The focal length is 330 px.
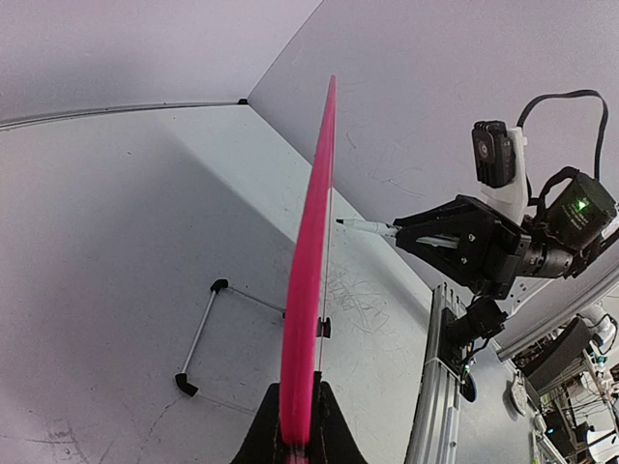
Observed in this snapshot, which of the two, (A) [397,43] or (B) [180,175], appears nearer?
(B) [180,175]

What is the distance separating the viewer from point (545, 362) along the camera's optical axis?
0.998 m

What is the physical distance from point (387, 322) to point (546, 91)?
650mm

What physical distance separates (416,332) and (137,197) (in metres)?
0.570

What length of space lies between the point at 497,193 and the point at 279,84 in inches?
29.15

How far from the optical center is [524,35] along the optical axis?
56.1 centimetres

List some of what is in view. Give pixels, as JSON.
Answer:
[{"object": "thin wire prop", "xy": [202, 324]}, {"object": "pen", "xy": [368, 227]}]

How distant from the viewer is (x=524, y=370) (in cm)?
101.9

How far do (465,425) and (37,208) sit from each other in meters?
0.770

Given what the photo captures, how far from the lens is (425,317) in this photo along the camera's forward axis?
69.4cm

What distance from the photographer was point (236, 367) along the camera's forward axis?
33.9cm

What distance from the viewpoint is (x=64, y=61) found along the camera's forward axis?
35.9cm

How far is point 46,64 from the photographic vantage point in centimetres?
33.7

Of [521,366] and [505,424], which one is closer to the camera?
[505,424]

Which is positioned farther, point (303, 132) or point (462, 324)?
point (303, 132)

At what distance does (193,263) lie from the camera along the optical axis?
1.321 feet

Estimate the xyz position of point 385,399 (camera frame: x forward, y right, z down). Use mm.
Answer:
(440, 127, 262)

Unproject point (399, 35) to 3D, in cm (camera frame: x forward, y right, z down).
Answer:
(69.1, 24.2, -46.8)
